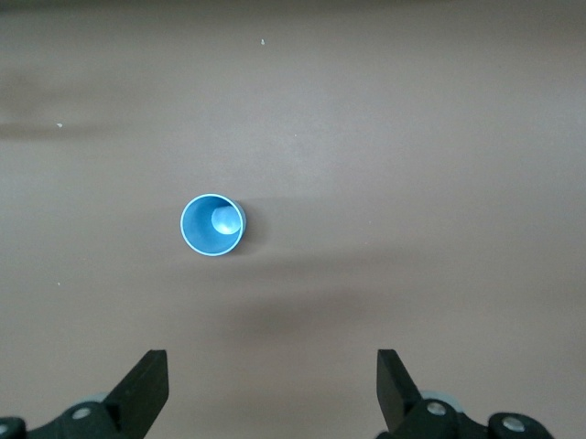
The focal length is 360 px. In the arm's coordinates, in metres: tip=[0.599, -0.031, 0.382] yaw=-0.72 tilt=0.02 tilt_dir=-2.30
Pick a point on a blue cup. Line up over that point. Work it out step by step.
Blue cup: pixel (213, 225)
Spot straight below the gripper: (289, 236)
Gap right in the image ≈ -0.117 m
Gap up in the image ≈ 0.020 m
Image right, in the arm's axes = (cos(yaw), sin(yaw)) = (cos(-0.72), sin(-0.72)) = (0.752, -0.659)
Image up, in the arm's axes = (-sin(yaw), cos(yaw)) = (0.659, 0.752)
Move = gap right × image right + gap up × image up = -0.117 × (0.752, -0.659) + 0.020 × (0.659, 0.752) = (-0.075, 0.092) m
Target = tip + move = (0.599, -0.031) + (-0.075, 0.092) = (0.524, 0.061) m
Distance to move = √((-0.075)² + 0.092²) = 0.119 m
Lined up before moving (within 0.02 m)? 0.119 ≥ 0.02, so no
